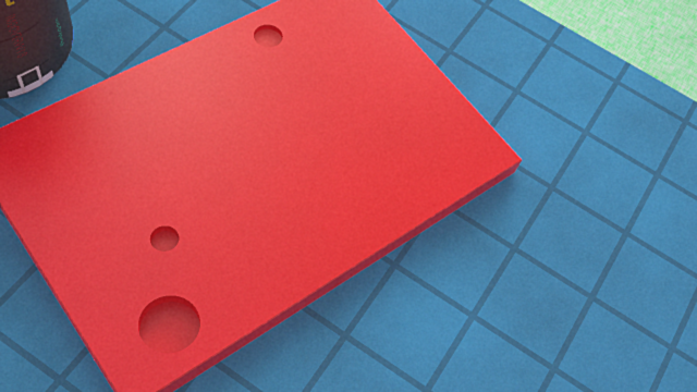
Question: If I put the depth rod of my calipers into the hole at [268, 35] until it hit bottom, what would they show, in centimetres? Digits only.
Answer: 0.4

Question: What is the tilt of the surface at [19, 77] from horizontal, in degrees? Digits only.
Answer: 90

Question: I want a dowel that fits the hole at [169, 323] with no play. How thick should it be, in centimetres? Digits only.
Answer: 2.5

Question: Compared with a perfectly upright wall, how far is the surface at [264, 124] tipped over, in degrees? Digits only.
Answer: 90

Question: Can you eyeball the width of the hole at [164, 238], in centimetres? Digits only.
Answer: 1.2

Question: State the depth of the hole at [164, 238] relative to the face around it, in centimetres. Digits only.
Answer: 0.5

